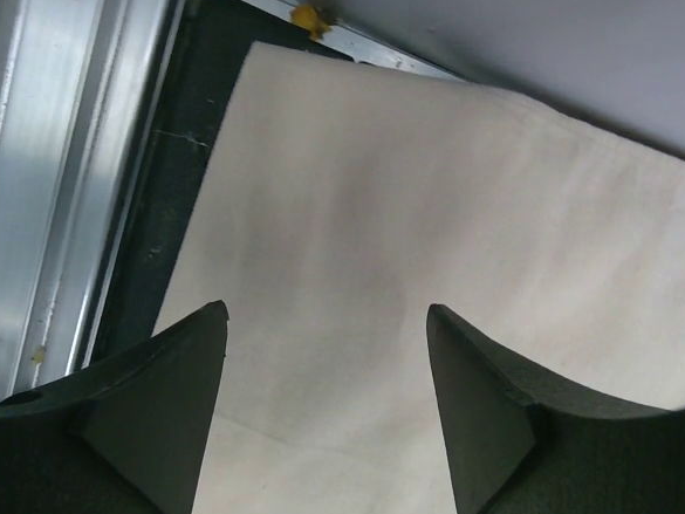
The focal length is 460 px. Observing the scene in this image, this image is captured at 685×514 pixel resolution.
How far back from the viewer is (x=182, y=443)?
0.110 m

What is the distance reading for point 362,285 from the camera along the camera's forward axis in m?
0.182

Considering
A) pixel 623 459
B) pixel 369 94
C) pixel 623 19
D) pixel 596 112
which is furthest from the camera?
pixel 596 112

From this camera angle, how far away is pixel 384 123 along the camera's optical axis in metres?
0.170

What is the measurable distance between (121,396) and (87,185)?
0.349 ft

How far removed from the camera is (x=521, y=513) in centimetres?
7.2

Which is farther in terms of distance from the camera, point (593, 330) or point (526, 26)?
point (593, 330)

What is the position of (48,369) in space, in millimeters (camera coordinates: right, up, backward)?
(-112, -43, -174)

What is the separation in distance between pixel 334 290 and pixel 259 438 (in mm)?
70

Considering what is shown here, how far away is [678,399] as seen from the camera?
21.5 centimetres

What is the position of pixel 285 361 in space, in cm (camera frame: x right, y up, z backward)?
(-2.3, -4.2, -18.4)

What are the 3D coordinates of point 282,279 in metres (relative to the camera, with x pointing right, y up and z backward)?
(-0.023, -0.009, -0.177)

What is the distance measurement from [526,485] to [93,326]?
0.166 metres

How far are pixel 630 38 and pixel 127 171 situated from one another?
0.166 metres

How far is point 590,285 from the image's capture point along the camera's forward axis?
194 millimetres

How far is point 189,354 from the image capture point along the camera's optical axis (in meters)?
0.115

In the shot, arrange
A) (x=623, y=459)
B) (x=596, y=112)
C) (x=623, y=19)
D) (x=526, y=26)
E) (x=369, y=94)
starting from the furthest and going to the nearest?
(x=596, y=112) > (x=369, y=94) > (x=526, y=26) > (x=623, y=19) > (x=623, y=459)

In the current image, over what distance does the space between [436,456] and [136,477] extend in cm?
14.9

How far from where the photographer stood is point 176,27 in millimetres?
163

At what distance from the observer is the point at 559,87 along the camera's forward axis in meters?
0.180

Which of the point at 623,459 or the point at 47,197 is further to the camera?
the point at 47,197

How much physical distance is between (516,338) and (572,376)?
35 millimetres

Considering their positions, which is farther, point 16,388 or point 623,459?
point 16,388
